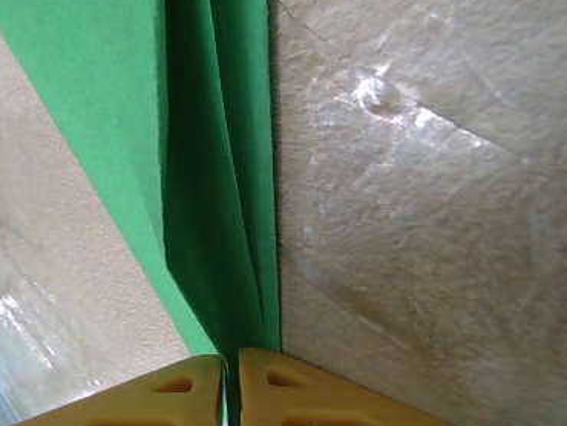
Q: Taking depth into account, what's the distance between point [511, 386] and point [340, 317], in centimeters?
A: 2.1 centimeters
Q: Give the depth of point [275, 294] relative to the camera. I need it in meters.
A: 0.082 meters
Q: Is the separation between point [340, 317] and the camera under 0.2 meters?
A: yes
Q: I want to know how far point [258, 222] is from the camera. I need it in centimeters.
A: 7.8 centimeters
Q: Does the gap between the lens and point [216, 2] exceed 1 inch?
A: yes
